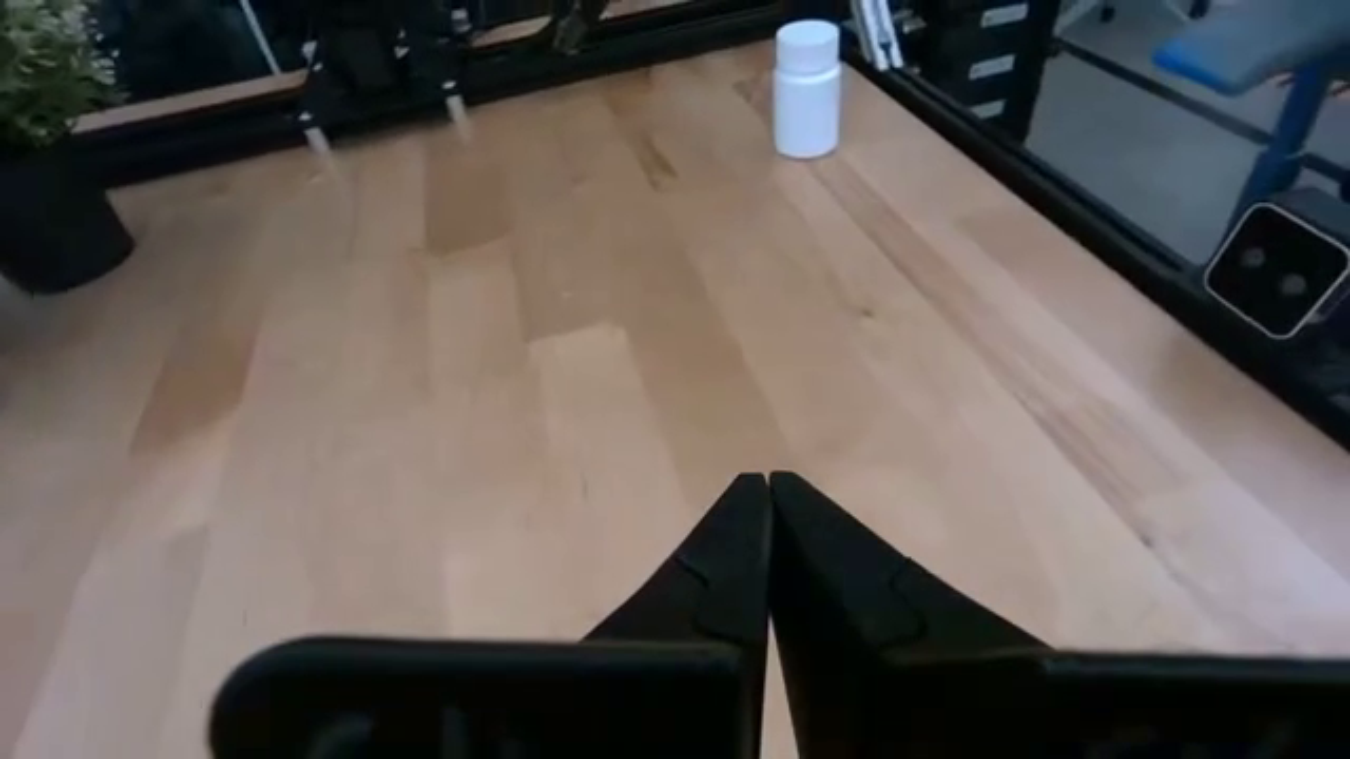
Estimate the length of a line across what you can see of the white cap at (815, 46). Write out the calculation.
Real span ≈ 3.5 cm
Endpoints: (777, 46), (838, 46)
Span in pixels = 838 − 777 = 61 px
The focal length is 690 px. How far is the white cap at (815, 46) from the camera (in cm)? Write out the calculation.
Distance from the camera = focal length × real span ÷ span in pixels = 690 × 3.5 ÷ 61 = 39.6 cm
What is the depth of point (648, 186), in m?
0.430
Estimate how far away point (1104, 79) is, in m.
2.191
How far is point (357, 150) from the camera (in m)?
0.512
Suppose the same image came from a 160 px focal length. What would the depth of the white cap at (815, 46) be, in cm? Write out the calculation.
Distance from the camera = focal length × real span ÷ span in pixels = 160 × 3.5 ÷ 61 = 9.2 cm
